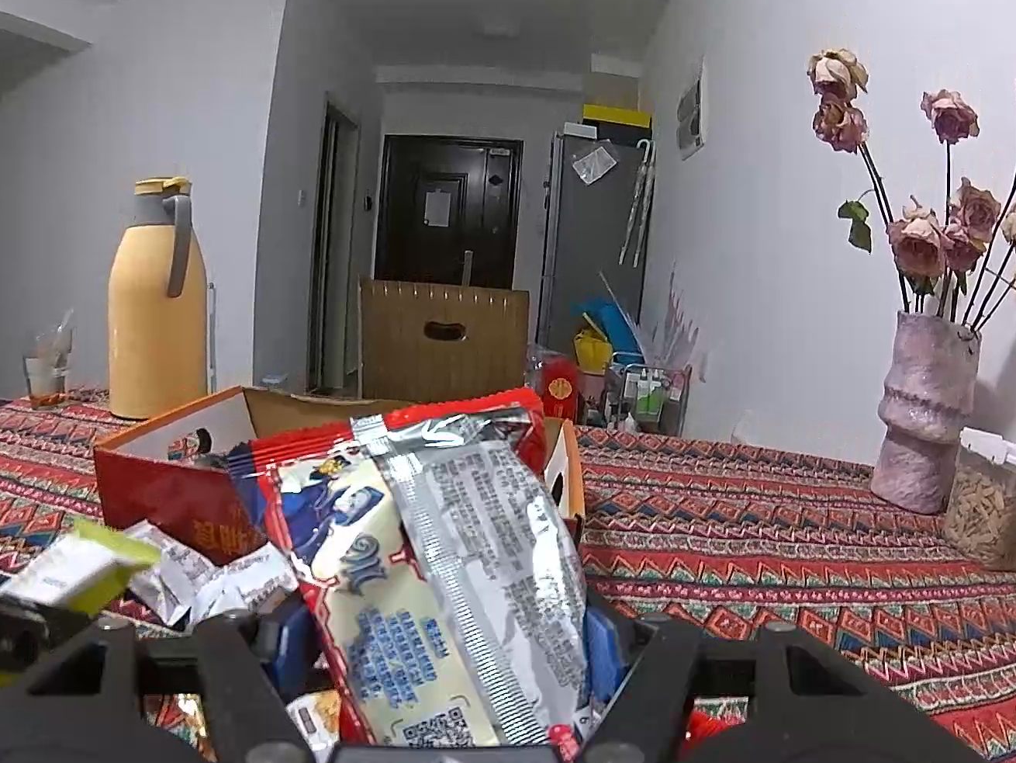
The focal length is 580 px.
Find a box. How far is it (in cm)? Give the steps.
Location: (430, 342)
Opposite edges: (361, 339), (525, 349)
Size in the image = sqrt((525 - 361)**2 + (349 - 339)**2) = 164 px
True size ~ 37.2 cm
Depth = focal length * true size / size in the image = 580 * 37.2 / 164 = 131.6 cm
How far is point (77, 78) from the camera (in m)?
2.42
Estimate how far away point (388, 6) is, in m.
2.92
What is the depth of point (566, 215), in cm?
287.0
